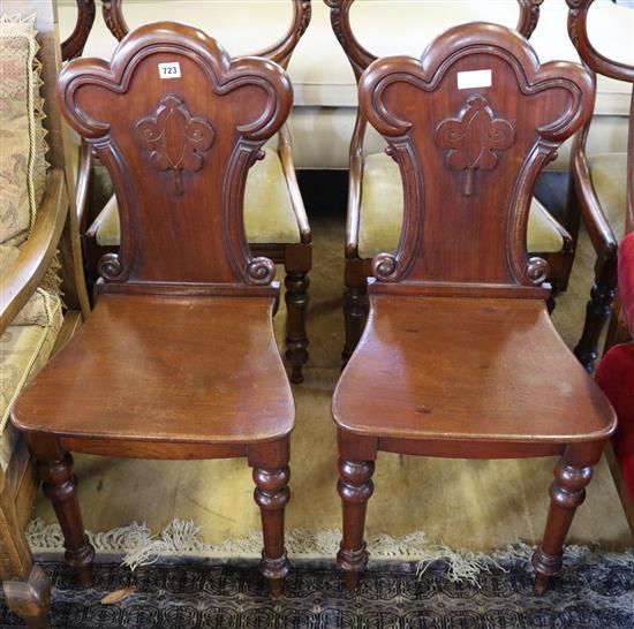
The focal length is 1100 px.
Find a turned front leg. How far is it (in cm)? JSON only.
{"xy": [564, 508], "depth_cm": 178.5}
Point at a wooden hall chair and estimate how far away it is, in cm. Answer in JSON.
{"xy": [170, 289], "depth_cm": 196.9}
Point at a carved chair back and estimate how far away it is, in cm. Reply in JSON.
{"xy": [470, 157], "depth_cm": 186.7}
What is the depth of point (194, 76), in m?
1.811
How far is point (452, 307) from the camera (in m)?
1.952
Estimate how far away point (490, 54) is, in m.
1.789
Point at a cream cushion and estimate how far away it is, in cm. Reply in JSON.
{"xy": [391, 213], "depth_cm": 217.1}
